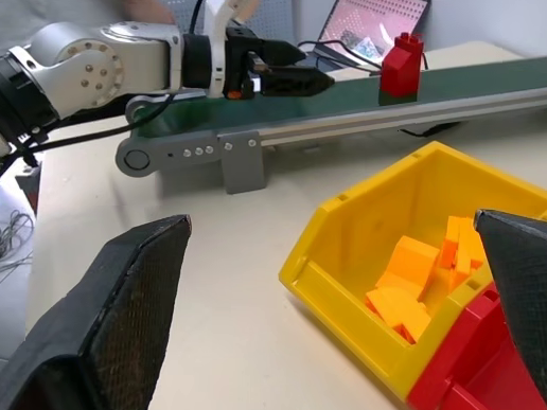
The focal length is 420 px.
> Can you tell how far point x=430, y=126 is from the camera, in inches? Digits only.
20.0
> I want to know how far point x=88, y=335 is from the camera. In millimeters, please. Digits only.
59
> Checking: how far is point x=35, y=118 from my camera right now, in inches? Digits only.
12.6
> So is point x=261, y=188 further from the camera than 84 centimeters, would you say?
no
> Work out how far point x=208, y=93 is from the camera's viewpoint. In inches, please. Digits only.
15.6
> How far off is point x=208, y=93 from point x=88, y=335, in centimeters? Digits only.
36.0
